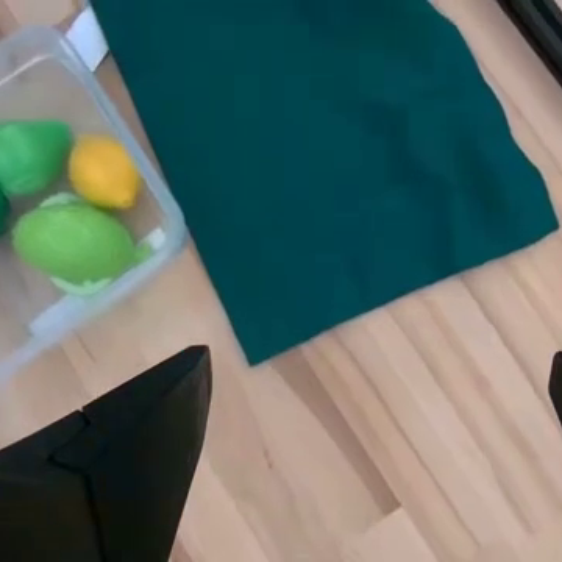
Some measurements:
teleop check: sideways distance from claw to the yellow toy at pixel (x=103, y=172)?
Left 15.3 centimetres.
The gripper tips — how far from the dark green cloth at pixel (x=356, y=181)?
25.4 centimetres.
Up or down, and how much, to bring the fingers in line with the yellow toy at pixel (x=103, y=172) in the wrist camera picture?
Up 1.0 centimetres.
